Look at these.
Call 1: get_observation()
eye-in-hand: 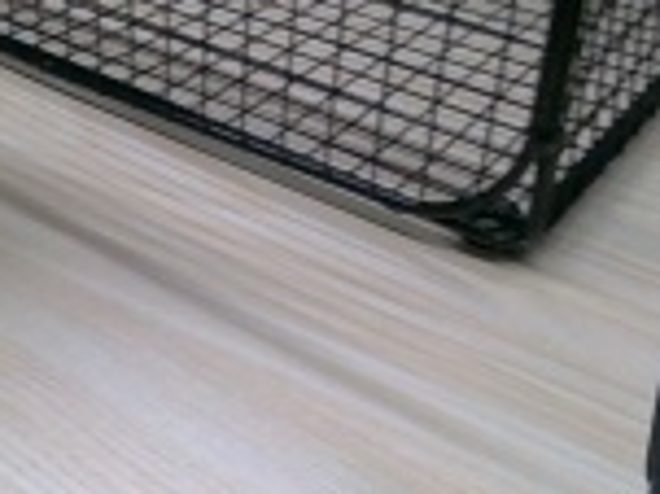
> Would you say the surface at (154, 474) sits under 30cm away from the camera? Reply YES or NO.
YES
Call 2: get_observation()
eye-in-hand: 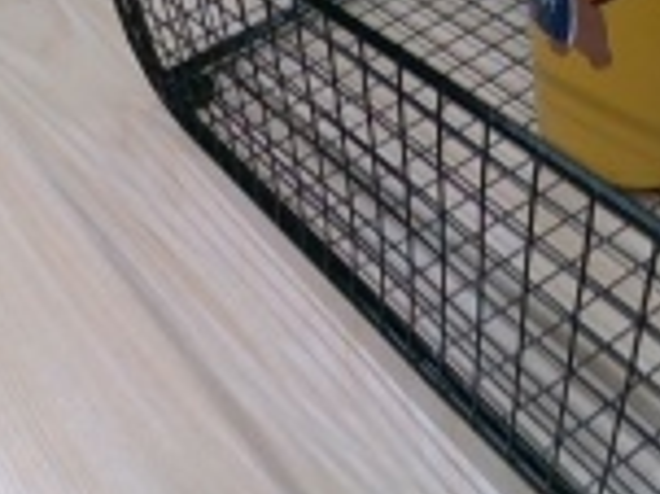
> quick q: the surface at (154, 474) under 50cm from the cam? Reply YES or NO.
YES
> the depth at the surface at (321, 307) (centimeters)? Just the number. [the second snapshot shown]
28.4
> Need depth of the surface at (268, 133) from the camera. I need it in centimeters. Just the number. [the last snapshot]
33.6
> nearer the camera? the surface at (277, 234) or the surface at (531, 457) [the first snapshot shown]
surface at (531, 457)
